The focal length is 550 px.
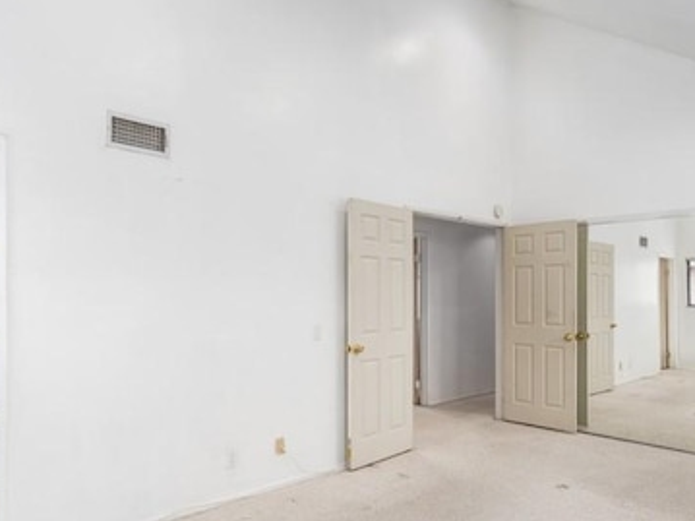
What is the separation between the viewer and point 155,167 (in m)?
3.33

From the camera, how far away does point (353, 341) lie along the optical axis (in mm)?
4186

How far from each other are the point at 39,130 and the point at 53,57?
15.5 inches

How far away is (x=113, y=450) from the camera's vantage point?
303cm

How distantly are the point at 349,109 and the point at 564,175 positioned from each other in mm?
2493

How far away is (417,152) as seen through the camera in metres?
4.99

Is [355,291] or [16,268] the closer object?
[16,268]

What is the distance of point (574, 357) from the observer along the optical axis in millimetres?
5164

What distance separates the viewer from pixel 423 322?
22.4ft

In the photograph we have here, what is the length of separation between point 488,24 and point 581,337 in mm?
3293

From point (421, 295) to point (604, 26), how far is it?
11.3ft

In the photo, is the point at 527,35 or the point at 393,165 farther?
the point at 527,35

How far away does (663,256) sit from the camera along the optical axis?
4.94 meters

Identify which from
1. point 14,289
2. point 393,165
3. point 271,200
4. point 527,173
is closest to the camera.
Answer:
point 14,289

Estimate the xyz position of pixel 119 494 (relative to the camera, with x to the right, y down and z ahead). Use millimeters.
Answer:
(-1268, 1315, 3028)

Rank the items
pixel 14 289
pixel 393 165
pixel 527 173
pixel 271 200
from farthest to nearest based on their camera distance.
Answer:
pixel 527 173, pixel 393 165, pixel 271 200, pixel 14 289

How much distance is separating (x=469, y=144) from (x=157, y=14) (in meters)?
3.14

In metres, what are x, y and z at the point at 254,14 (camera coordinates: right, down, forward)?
(-0.60, -1.60, 3.87)

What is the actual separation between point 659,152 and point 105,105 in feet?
14.7

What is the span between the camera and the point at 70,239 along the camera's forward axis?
2.99 meters

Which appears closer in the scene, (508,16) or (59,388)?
(59,388)

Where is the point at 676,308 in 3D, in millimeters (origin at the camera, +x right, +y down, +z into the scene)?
(3038, 456, 4912)

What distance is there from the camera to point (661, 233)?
16.3 feet
